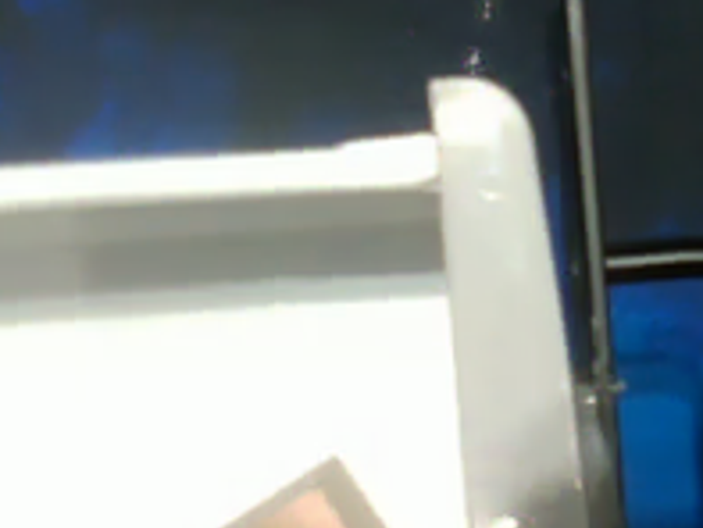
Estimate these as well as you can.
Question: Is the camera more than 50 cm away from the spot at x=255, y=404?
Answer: no

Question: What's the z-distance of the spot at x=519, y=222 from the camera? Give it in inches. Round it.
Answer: It's 7 in away.

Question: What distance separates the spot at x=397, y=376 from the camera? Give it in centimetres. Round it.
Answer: It's roughly 27 cm from the lens.

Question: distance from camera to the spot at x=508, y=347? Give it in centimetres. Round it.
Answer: I'd estimate 19 cm.

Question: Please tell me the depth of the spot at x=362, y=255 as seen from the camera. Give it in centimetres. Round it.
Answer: I'd say 27 cm.

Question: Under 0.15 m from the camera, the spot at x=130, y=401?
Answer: no

